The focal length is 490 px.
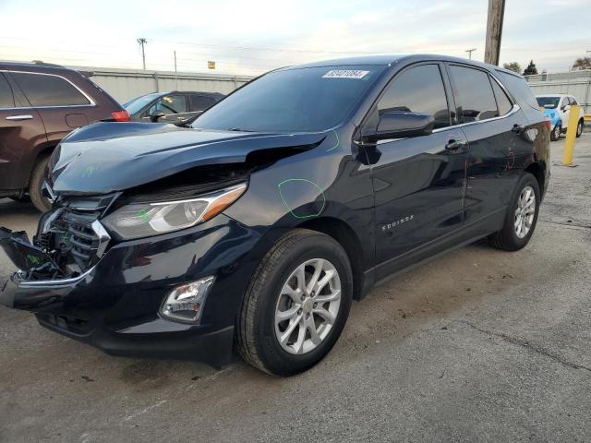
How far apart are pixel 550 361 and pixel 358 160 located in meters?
1.61

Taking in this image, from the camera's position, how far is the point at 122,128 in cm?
323

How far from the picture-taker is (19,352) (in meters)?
2.96

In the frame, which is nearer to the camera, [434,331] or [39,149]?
[434,331]

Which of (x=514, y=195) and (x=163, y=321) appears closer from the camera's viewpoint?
(x=163, y=321)

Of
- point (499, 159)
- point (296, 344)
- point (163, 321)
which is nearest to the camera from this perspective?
point (163, 321)

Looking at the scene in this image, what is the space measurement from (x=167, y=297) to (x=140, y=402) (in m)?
0.67

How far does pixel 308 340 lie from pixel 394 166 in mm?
1192

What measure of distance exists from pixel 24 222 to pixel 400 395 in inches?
208

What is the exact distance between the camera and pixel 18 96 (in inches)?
226

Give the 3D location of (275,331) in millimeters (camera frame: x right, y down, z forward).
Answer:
(-100, 556, 2453)

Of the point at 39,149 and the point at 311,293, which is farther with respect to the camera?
the point at 39,149

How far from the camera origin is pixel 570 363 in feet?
9.16

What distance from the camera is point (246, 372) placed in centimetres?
273

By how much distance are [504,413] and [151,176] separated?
6.60 ft

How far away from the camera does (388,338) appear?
3.11 meters

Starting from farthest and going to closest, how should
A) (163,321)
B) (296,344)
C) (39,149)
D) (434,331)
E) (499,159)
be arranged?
(39,149), (499,159), (434,331), (296,344), (163,321)

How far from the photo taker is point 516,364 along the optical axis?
279 centimetres

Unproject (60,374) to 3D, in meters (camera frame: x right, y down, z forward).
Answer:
(-1.31, 0.85, 2.72)

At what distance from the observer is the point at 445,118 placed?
3.59 metres

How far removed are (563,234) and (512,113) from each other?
6.07 ft

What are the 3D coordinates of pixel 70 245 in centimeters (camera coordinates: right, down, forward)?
(-112, 12, 243)

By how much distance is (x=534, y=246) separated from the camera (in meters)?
5.01
